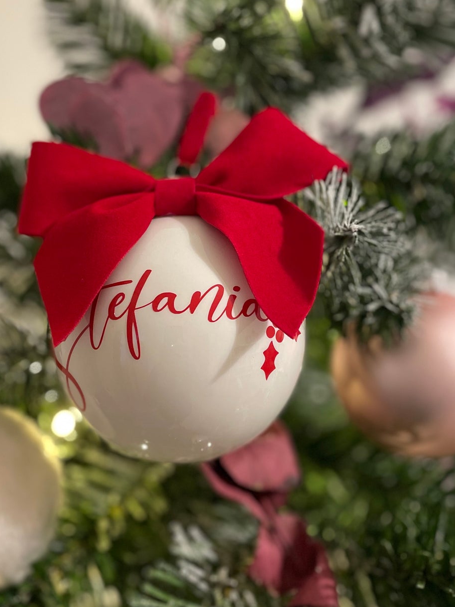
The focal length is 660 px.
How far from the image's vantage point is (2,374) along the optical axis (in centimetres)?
39

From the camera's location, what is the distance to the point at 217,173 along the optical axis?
30cm

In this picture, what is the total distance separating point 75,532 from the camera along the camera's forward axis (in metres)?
0.44

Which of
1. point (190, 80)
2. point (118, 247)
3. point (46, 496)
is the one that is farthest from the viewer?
point (190, 80)

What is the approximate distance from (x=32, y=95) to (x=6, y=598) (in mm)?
525

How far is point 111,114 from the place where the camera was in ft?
1.28

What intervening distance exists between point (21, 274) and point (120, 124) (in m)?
0.14

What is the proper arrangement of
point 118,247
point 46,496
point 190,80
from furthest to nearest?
point 190,80, point 46,496, point 118,247

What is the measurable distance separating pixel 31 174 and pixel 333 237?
5.9 inches

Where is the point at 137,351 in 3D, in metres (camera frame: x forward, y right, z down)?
(0.26, -0.04, 0.02)

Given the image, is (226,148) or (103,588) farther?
(103,588)

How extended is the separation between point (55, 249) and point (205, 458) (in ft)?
0.38

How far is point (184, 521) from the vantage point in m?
0.46

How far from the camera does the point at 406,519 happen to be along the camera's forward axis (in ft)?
1.40

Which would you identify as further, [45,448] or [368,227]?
[45,448]

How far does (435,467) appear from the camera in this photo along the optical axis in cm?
50

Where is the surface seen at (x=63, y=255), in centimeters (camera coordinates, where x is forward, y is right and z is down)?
(29, -7, -2)

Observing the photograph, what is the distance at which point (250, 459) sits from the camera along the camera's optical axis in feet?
1.21

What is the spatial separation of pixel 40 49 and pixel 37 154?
453 mm

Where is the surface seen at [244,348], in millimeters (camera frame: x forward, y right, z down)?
(271, 7, 18)

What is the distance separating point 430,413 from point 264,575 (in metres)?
0.13

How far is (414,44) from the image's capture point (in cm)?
44

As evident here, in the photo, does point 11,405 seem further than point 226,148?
Yes
